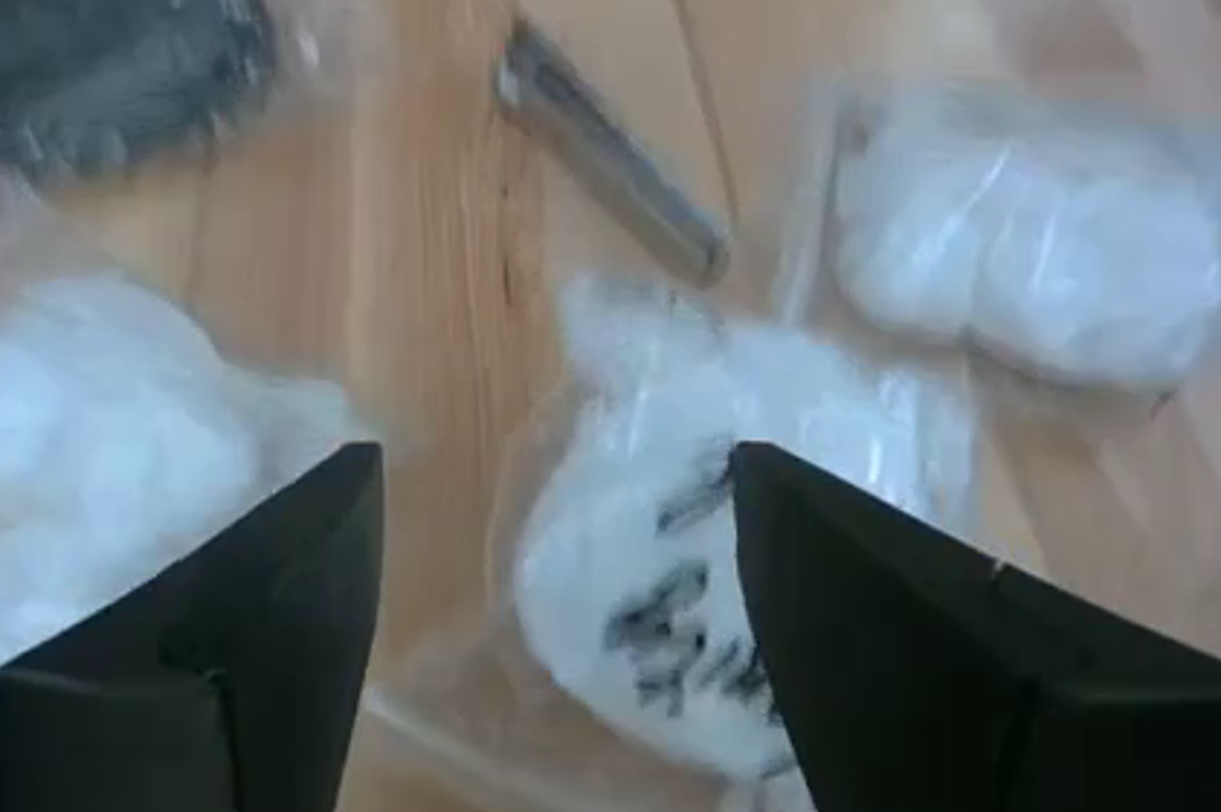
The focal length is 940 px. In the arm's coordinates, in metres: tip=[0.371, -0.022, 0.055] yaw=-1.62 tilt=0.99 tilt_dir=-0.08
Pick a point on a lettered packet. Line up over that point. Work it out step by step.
Lettered packet: at (685, 555)
Where the gripper would land: (543, 601)
Error right in the image ≈ 0.021 m
Error up in the image ≈ 0.005 m
Image right, in the arm's axes = (cos(yaw), sin(yaw)) = (cos(-1.62), sin(-1.62)) = (-0.049, -0.999)
Image up, in the arm's axes = (-sin(yaw), cos(yaw)) = (0.999, -0.049)
Move = error right * image right + error up * image up = 0.021 * (-0.049, -0.999) + 0.005 * (0.999, -0.049) = (0.004, -0.021) m
Target = tip + move = (0.371, -0.022) + (0.004, -0.021) = (0.375, -0.043) m
Length of the move = sqrt(0.004^2 + (-0.021)^2) = 0.021 m
Already lined up (within 0.02 m)? 0.021 >= 0.02, so no
